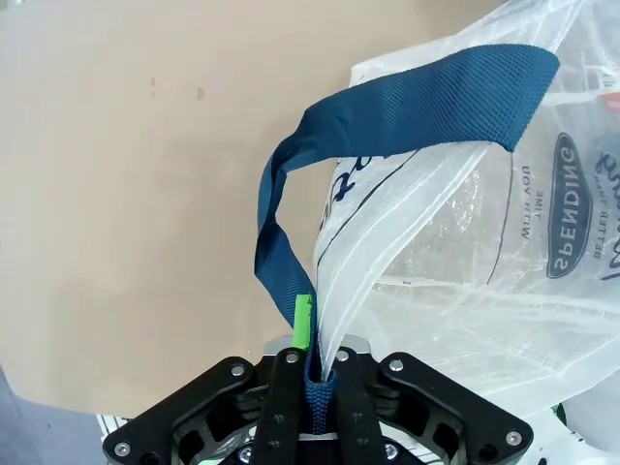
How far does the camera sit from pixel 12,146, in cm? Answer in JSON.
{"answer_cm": 32.6}
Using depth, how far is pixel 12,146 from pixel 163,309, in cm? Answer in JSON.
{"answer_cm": 30.0}
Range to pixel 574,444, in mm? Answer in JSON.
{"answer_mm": 469}
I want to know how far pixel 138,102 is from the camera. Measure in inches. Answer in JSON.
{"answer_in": 13.4}
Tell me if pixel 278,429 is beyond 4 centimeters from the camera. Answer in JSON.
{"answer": true}
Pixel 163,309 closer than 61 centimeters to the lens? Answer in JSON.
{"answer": true}
